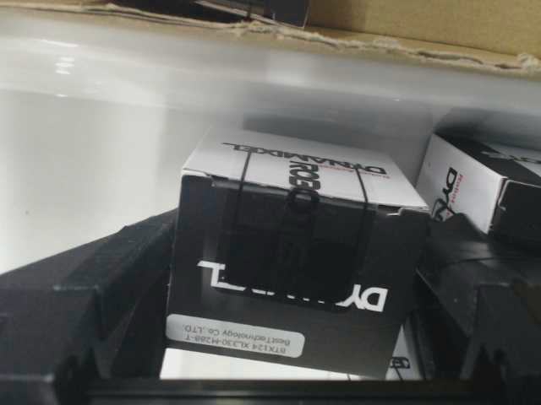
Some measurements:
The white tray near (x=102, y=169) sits 14.8 centimetres from the camera.
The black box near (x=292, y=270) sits 12.0 centimetres from the camera.
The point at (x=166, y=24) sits 10.8 centimetres from the camera.
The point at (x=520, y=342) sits 7.9 centimetres from the camera.
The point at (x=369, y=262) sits 11.9 centimetres from the camera.
